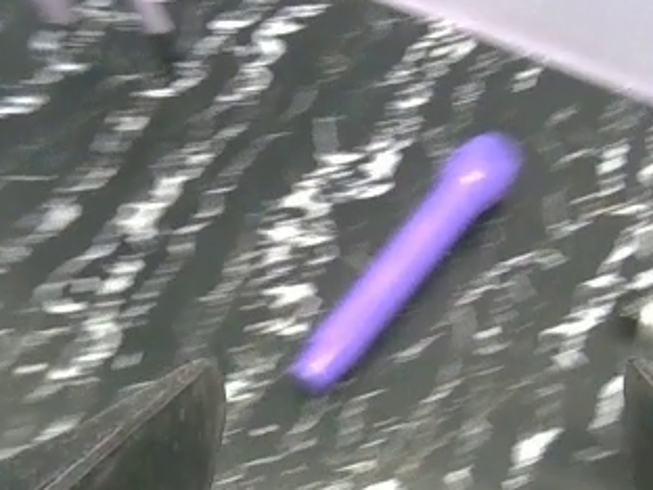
- Find the depth of the spot at pixel (57, 5). (Unit: m) Answer in a sentence.
- Its depth is about 0.715 m.
- Report the depth value at the spot at pixel (162, 59). (Unit: m) Tell me briefly.
- Approximately 0.706 m.
- What depth does the camera see the spot at pixel (419, 388) at? (Unit: m) Tell me briefly.
- About 0.526 m.
- I need to know: is the spot at pixel (373, 396) over 1.3 m from the camera? Write 1 for yes and 0 for no.
- 0
- Checking: how far is the spot at pixel (181, 384) from the spot at pixel (162, 59)? (Unit: m) Tell me briefly.
- About 0.609 m.
- i need the depth for the spot at pixel (181, 384)
(Unit: m) Tell me briefly.
- 0.133 m.
